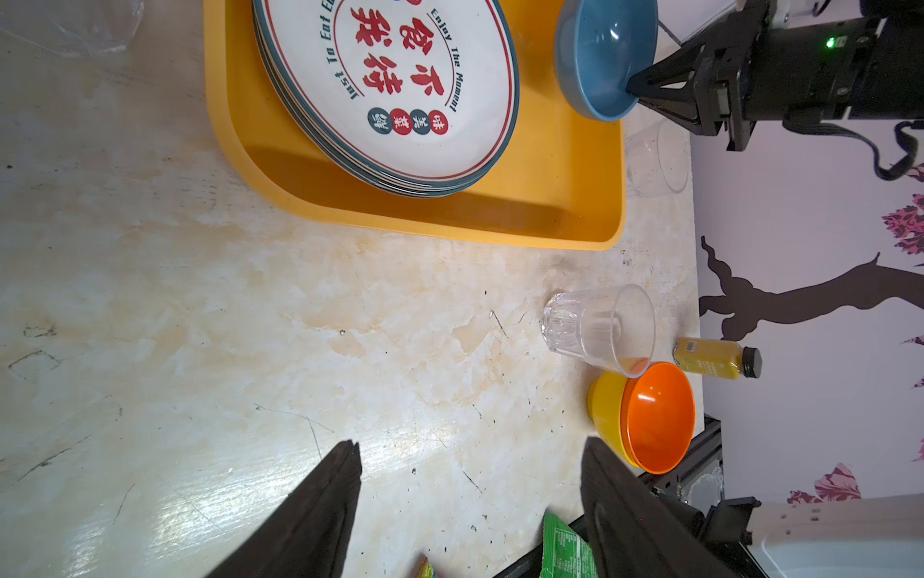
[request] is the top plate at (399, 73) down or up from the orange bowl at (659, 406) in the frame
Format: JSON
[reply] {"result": "up"}
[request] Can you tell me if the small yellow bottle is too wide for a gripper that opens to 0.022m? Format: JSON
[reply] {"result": true}
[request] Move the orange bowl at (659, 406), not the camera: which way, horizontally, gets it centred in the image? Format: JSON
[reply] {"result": "left"}
